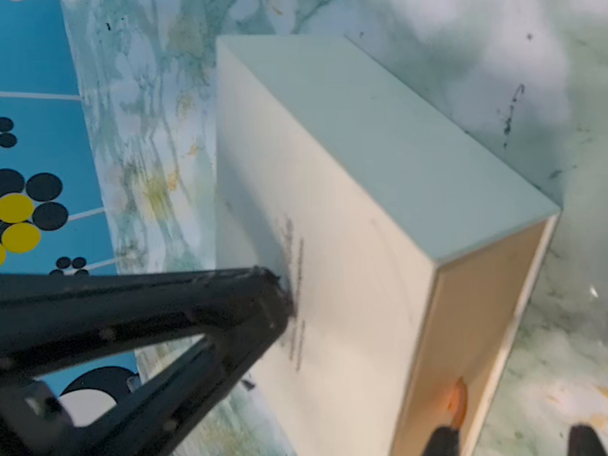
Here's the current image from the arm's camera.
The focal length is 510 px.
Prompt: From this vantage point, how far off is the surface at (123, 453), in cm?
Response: 14.7 centimetres.

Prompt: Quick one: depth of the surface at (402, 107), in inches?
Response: I'd say 5.0 inches.

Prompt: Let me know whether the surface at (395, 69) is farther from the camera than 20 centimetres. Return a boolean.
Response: False

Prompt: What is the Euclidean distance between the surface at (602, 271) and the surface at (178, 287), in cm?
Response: Roughly 9.7 centimetres.

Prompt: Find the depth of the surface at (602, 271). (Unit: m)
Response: About 0.091 metres from the camera.

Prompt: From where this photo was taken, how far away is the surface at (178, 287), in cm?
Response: I'd estimate 13.8 centimetres.

